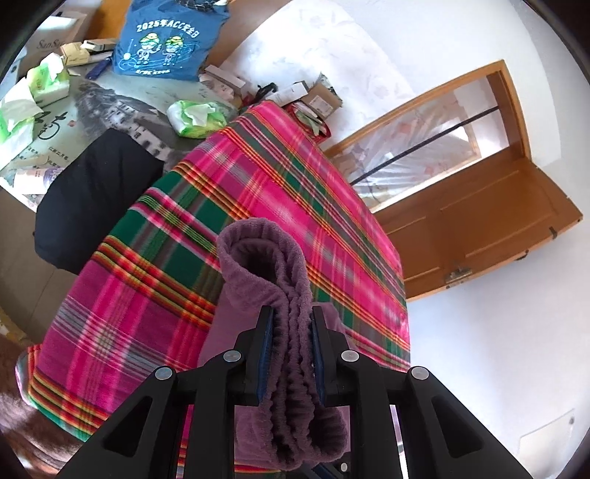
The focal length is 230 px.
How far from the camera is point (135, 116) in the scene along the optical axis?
0.324 metres

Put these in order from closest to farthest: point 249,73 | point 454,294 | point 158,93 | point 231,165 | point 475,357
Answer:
point 231,165 < point 158,93 < point 475,357 < point 249,73 < point 454,294

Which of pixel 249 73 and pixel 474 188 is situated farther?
pixel 474 188

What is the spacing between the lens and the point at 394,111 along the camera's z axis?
3.706 feet

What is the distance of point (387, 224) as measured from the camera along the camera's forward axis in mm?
1819

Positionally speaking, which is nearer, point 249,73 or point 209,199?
point 209,199

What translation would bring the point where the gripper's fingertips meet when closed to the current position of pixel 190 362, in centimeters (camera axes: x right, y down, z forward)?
(-9.6, 6.6, 4.8)

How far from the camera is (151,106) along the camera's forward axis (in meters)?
0.362

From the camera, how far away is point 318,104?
1086 mm

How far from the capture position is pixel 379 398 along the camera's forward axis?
0.057 meters

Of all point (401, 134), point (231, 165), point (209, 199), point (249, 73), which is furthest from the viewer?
point (401, 134)

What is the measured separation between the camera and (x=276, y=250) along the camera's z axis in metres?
0.132

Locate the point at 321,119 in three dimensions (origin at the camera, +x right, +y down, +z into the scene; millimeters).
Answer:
(162, -789, 1173)

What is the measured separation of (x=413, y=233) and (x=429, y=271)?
395 mm

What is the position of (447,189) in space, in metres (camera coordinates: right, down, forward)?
(1.263, -0.533, 1.524)

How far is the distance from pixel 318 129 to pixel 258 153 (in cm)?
93.4

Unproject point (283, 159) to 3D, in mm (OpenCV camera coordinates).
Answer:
(-22, -192, 438)

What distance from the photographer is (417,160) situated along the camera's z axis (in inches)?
62.74

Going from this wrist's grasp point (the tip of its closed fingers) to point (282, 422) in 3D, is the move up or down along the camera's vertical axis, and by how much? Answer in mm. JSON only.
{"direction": "down", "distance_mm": 46}

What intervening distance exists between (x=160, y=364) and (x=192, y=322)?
0.176 feet

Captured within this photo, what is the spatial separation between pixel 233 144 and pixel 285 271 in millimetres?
296

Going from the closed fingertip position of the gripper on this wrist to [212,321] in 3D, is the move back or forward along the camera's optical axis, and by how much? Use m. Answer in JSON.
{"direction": "forward", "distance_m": 0.080}

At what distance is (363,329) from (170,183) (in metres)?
0.422

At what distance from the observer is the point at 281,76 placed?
107.1 cm

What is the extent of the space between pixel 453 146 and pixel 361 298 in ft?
5.924

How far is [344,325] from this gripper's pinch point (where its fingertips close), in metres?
0.287

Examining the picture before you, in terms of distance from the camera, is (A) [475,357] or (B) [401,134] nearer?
(A) [475,357]
